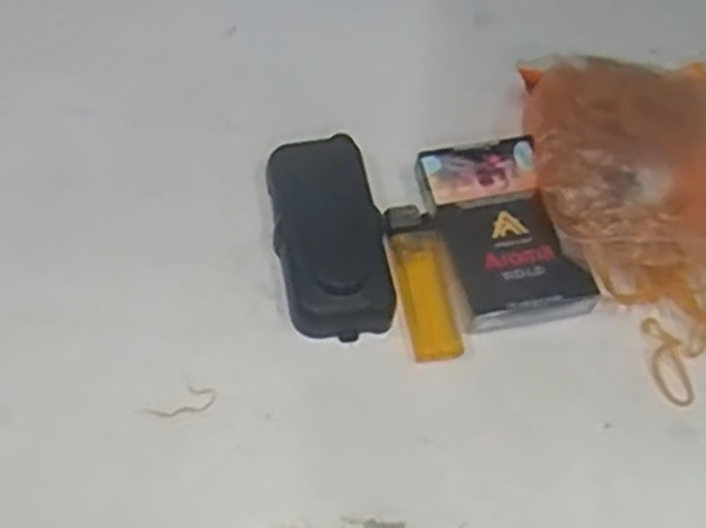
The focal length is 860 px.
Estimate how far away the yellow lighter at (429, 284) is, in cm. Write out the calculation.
Opposite edges: (403, 205), (442, 360)
Actual size ≈ 7.8 cm
Apparent size = sqrt((442 - 403)^2 + (360 - 205)^2) = 160 px
Depth = focal length * actual size / apparent size = 860 * 7.8 / 160 = 41.9 cm
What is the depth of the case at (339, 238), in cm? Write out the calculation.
Opposite edges: (309, 140), (349, 342)
Actual size ≈ 10.4 cm
Apparent size = sqrt((349 - 309)^2 + (342 - 140)^2) = 206 px
Depth = focal length * actual size / apparent size = 860 * 10.4 / 206 = 43.4 cm
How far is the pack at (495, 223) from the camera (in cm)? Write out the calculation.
Opposite edges: (475, 144), (538, 323)
Actual size ≈ 9.5 cm
Apparent size = sqrt((538 - 475)^2 + (323 - 144)^2) = 190 px
Depth = focal length * actual size / apparent size = 860 * 9.5 / 190 = 43.0 cm
